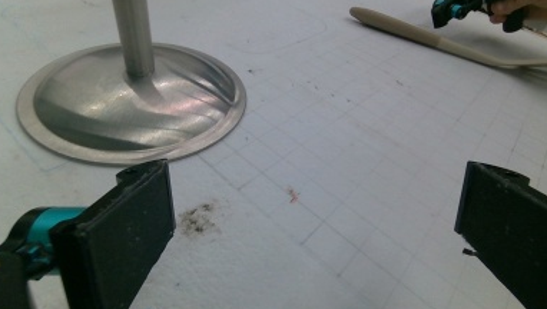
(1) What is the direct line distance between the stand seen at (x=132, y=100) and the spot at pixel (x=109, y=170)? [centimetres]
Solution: 6.1
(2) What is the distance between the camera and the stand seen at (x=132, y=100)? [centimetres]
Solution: 21.7
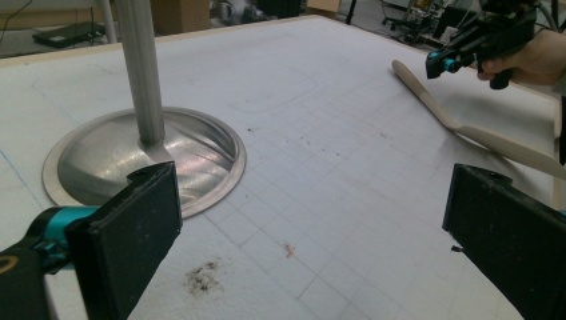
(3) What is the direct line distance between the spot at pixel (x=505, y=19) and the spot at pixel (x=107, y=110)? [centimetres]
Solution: 46.1
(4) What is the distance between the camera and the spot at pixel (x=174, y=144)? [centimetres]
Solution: 24.4
